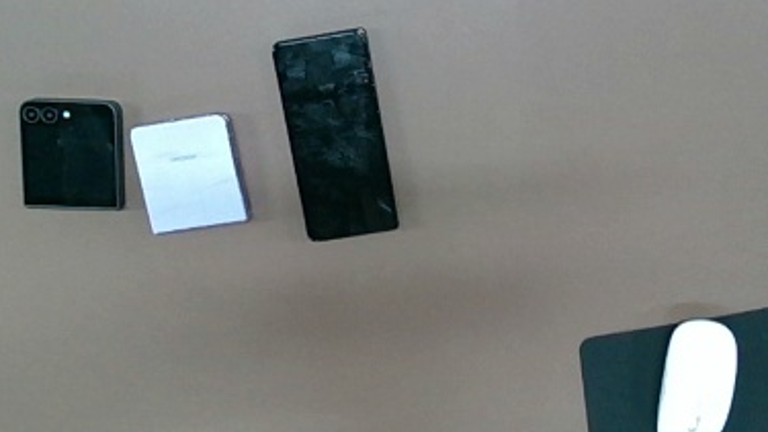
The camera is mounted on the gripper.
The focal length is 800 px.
### how wide is the small black phone at pixel (x=324, y=72), more than 200 mm?
No.

### How much does the small black phone at pixel (x=324, y=72) measure along its longest side? Measure in mm. Just the number.
153

